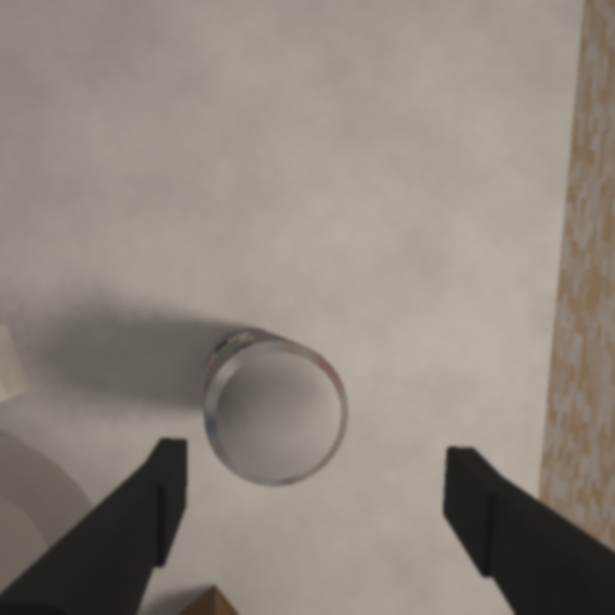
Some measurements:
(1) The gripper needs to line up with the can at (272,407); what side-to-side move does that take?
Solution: left: 11 mm
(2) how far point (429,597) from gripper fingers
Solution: about 272 mm
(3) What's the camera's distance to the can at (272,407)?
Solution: about 189 mm
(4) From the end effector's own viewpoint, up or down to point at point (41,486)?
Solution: down
